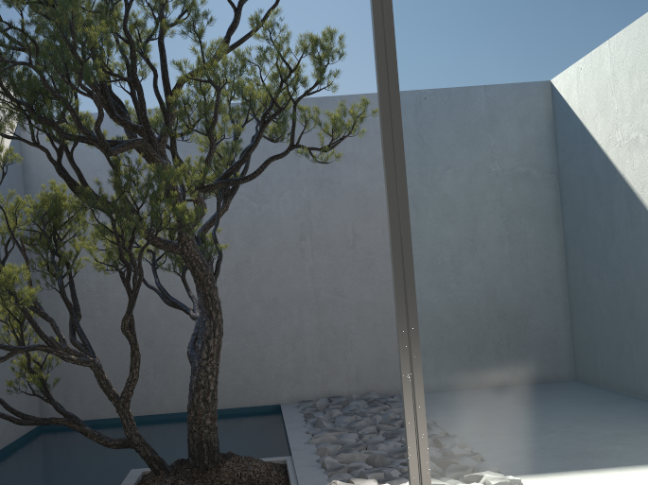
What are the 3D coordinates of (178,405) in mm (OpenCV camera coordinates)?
(-1308, 1462, 7413)

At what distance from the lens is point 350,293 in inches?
299

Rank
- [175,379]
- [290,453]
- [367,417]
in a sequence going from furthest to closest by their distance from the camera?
[175,379] → [367,417] → [290,453]

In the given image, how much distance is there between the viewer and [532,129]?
1760 mm

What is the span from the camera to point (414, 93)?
5.72 ft

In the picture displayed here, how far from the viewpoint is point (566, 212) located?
1.76 m

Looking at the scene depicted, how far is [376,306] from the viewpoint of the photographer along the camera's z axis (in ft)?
25.0

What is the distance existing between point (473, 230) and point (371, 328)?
5.91 meters

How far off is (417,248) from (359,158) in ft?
19.7

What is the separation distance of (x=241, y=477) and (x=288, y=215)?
3.51 m

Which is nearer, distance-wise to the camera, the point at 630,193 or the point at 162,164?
the point at 630,193

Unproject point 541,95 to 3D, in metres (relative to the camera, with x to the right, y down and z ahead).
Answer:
(0.45, -0.30, 1.77)

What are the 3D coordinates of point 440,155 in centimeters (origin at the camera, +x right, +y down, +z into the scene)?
(24, -18, 174)

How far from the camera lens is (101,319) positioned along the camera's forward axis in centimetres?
740

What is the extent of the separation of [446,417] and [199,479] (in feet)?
9.74

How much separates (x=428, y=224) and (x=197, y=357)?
118 inches

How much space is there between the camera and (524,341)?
5.69ft

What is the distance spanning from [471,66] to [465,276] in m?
0.43

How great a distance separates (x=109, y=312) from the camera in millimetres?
7407

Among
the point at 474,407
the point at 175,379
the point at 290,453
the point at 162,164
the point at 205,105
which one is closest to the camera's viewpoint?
the point at 474,407

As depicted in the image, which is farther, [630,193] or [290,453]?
[290,453]

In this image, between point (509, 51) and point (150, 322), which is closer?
point (509, 51)

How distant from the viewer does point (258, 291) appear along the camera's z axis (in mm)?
7530
